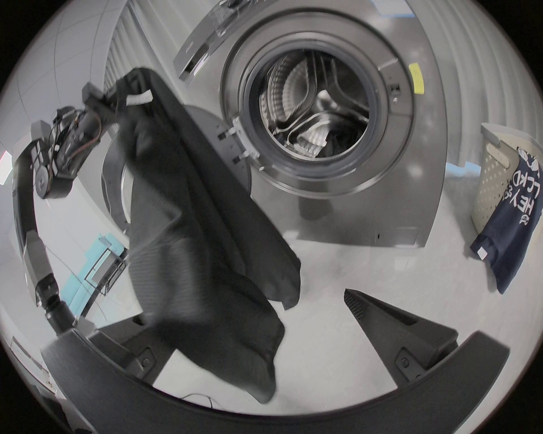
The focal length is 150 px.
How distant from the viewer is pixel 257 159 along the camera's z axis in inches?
17.11

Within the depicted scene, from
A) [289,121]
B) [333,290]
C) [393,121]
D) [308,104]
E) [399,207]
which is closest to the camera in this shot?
[393,121]

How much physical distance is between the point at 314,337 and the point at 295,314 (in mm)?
94

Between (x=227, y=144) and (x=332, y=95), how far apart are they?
40.7 centimetres

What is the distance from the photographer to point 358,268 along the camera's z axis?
426 millimetres

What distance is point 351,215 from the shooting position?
1.309 ft

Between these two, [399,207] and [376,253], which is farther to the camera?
[376,253]

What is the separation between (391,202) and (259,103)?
1.461 ft

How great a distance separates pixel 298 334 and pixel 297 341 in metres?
0.02

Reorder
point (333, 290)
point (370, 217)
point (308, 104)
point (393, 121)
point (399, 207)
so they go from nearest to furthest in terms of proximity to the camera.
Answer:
point (393, 121), point (399, 207), point (370, 217), point (333, 290), point (308, 104)

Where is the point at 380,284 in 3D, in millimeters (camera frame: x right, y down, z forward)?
(322, 202, 353)

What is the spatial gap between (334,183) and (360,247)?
269mm

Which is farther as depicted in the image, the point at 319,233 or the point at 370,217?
the point at 319,233

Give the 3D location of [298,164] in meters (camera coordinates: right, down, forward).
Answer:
(0.074, -0.147, 0.402)

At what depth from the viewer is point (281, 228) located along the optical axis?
0.62m

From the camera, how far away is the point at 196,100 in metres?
0.35

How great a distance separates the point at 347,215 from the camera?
0.41m

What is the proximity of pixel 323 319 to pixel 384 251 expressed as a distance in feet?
0.99

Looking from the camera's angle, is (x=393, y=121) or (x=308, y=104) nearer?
(x=393, y=121)

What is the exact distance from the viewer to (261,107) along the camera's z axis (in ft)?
1.22

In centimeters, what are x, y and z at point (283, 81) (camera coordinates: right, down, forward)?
(4.4, -54.3, 46.3)

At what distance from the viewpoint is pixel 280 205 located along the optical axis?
0.53 meters

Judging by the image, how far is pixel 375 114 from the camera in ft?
0.68
